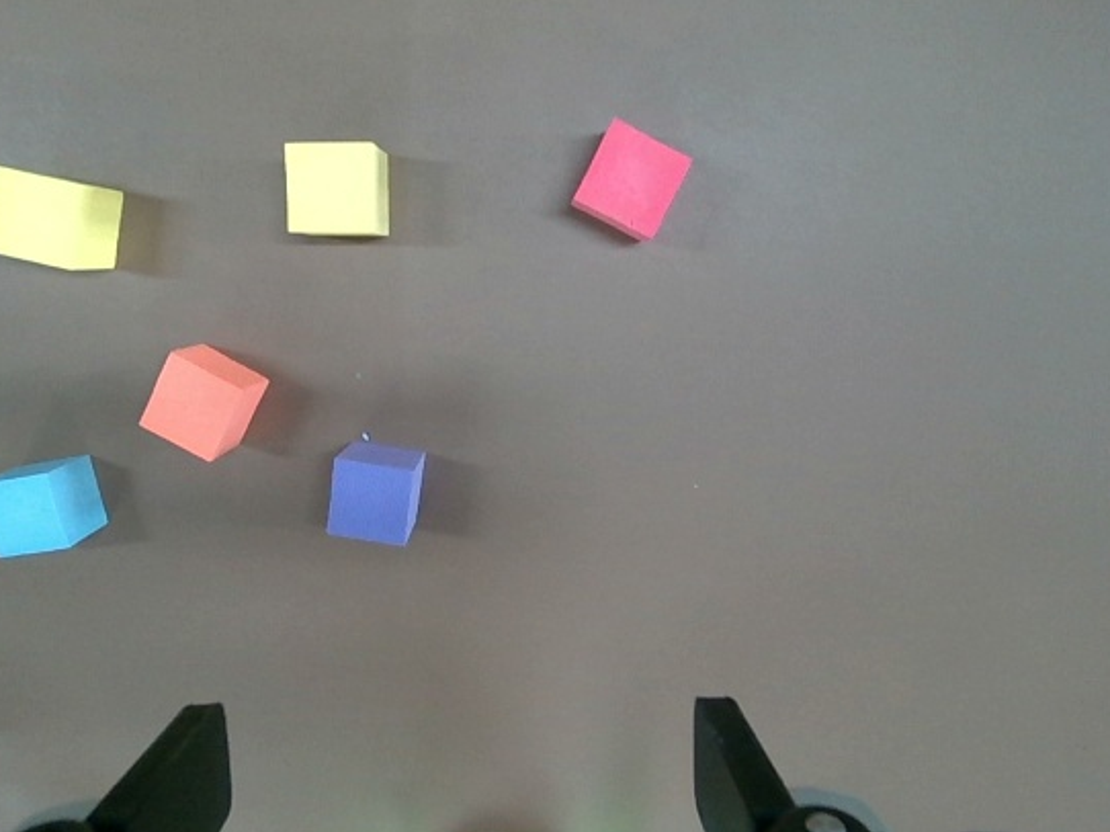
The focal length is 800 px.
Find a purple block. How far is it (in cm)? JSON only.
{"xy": [373, 490], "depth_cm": 58.5}
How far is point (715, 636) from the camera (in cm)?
66.3
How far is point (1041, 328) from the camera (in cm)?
60.2
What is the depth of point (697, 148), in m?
0.584
